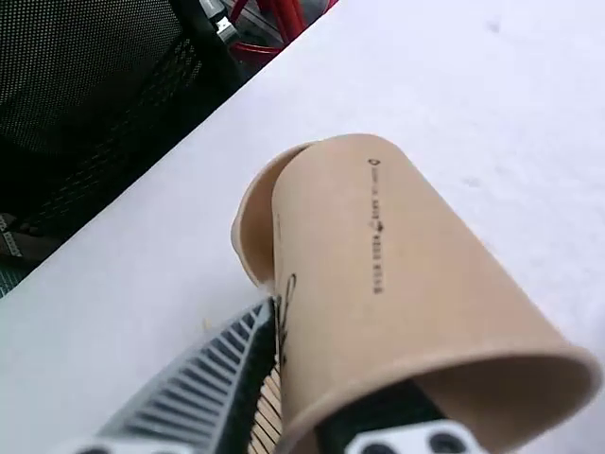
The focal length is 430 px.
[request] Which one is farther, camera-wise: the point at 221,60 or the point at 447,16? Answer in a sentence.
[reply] Between the point at 221,60 and the point at 447,16, the one lying at greater depth is the point at 221,60.
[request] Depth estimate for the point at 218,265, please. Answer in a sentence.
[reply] Along the camera's viewing axis, the point at 218,265 is 39 cm out.
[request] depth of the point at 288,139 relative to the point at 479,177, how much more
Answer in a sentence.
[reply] Behind the point at 479,177, at a greater camera distance, sits the point at 288,139, by 7 cm.
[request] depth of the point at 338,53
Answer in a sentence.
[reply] The depth of the point at 338,53 is 45 cm.
